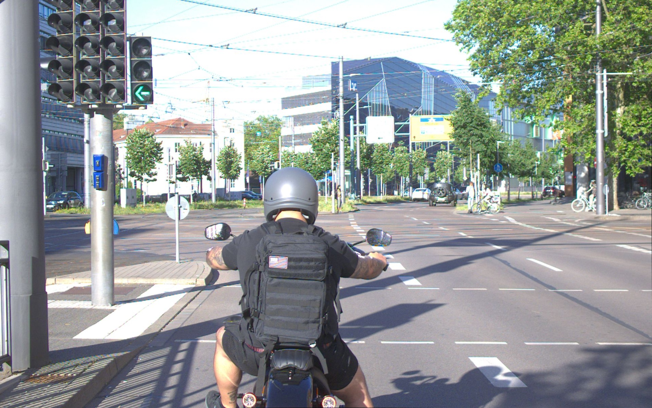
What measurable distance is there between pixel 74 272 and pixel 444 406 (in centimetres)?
1249

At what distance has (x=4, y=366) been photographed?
27.0 feet

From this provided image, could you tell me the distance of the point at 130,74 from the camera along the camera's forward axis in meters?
13.8

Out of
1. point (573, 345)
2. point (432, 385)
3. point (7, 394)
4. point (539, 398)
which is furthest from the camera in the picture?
point (573, 345)

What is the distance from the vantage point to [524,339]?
1166 centimetres

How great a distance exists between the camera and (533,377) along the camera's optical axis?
934 cm

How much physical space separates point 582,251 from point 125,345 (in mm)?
17152

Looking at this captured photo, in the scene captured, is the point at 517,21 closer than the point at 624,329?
No

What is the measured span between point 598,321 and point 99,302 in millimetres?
6085

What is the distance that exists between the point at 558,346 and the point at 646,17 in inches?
2038

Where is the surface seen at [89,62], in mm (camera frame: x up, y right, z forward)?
(1649, -2826, 14037)

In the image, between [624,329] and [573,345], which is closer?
[573,345]

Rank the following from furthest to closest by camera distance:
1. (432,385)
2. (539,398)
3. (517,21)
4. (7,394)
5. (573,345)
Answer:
(517,21)
(573,345)
(432,385)
(539,398)
(7,394)

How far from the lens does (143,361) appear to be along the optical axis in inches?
393

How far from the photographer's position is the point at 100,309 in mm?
13679

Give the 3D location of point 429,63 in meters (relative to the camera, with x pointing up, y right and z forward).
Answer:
(4.39, 3.42, 37.58)

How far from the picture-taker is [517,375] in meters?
9.47

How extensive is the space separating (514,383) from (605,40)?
5291cm

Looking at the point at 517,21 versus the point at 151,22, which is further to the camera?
the point at 517,21

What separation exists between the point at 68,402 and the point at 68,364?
5.16 feet

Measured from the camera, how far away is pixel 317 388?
15.5 ft

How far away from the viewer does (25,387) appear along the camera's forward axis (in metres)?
8.00

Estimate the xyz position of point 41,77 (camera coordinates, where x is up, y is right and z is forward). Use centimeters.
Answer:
(92, -213, 877)
